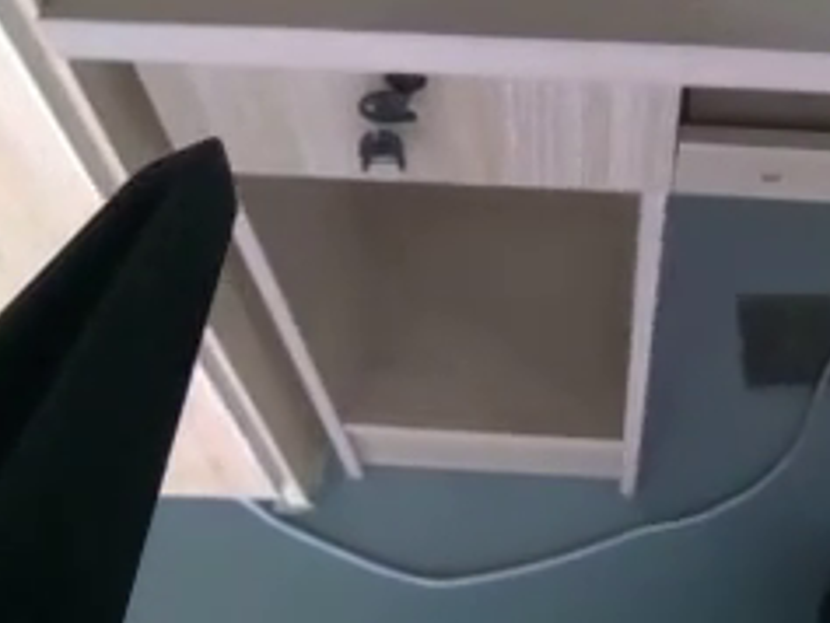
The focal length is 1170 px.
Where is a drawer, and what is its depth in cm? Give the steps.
Location: (555, 134)
Endpoints: (164, 117), (674, 141)
Size in the image = √((674 − 164)² + (141 − 117)²) = 511 px
Actual size ≈ 27.5 cm
Depth = focal length × actual size / size in the image = 1170 × 27.5 / 511 = 63.0 cm
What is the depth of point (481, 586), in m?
1.102
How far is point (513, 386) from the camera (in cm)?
108.3
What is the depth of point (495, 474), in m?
1.157
